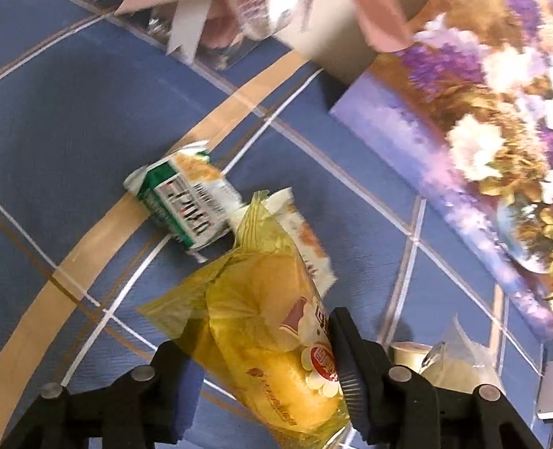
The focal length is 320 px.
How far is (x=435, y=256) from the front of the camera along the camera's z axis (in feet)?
1.078

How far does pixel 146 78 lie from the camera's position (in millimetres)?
249

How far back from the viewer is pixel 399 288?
282 millimetres

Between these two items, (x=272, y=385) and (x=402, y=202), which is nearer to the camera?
(x=272, y=385)

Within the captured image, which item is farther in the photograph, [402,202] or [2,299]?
[402,202]

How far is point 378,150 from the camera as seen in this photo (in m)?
0.346

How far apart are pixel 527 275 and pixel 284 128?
1.338 feet

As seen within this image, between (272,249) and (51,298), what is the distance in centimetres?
14.7

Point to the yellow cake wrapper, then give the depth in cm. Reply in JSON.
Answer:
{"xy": [269, 343], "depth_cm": 8.9}

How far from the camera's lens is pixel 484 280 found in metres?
0.367

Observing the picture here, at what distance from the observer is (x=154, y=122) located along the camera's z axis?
0.235m

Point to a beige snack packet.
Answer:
[305, 241]

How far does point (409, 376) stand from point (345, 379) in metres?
0.022

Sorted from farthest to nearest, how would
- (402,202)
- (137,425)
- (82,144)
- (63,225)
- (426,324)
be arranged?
(402,202)
(426,324)
(82,144)
(63,225)
(137,425)

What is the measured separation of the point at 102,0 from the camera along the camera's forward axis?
268 millimetres

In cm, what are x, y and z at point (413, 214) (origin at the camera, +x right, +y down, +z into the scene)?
(15.9, -1.2, 33.9)

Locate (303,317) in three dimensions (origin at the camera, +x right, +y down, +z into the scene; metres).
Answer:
(0.009, 0.030, 0.099)

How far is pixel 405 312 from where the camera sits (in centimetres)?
27.5

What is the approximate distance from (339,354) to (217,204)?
135mm
